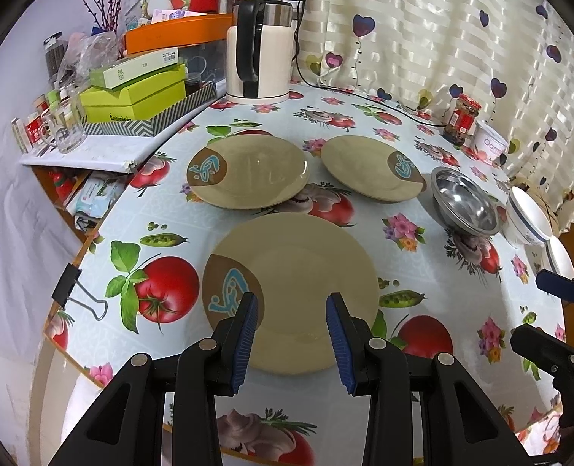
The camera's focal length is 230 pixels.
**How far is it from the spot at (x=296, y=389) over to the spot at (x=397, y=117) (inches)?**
23.4

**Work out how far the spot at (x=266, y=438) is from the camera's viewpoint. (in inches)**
4.7

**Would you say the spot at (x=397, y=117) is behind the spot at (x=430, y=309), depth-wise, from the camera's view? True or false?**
True.

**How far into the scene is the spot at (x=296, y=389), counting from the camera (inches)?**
5.7

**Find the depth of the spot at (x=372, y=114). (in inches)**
18.7

